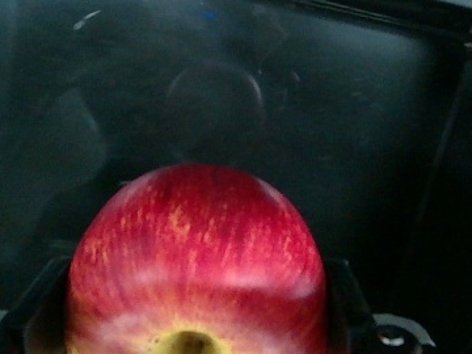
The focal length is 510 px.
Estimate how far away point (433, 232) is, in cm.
24.5
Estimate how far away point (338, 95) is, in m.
0.245
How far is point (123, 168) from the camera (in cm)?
25.3
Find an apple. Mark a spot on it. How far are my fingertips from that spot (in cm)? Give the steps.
Where the fingertips would meet: pixel (199, 294), depth ≈ 16.4 cm
Apple: pixel (193, 287), depth ≈ 11.7 cm
Ahead = object depth − fingertip depth = 11.7 − 16.4 = -4.7 cm
Right of the fingertips ≈ 0.2 cm
Down from the fingertips ≈ -1.9 cm
Distance = √(ahead² + right² + down²) = √((-4.7)² + 0.2² + (-1.9)²) = 5.1 cm
